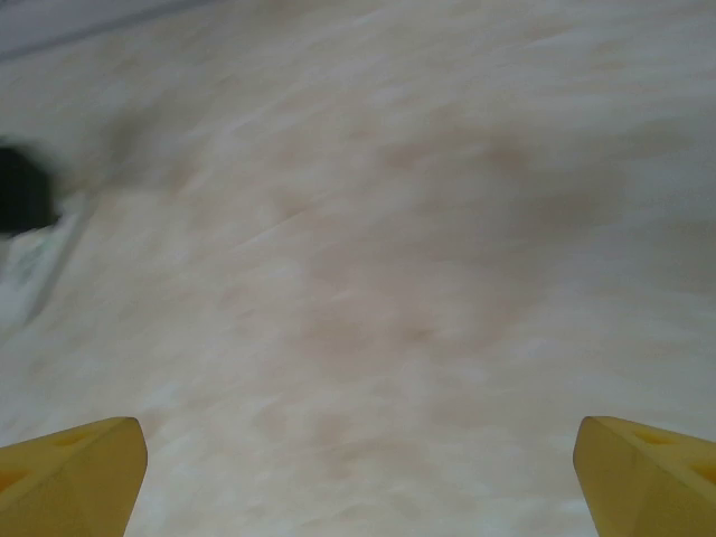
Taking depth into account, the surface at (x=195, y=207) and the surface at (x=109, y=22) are 34.5 cm apart.
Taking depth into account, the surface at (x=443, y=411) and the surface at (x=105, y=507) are 19.9 cm apart.
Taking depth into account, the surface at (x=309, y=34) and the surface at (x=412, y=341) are 29.9 cm apart.
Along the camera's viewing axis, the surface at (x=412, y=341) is 27.1 cm out.
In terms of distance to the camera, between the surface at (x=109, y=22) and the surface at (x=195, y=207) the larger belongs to the surface at (x=109, y=22).
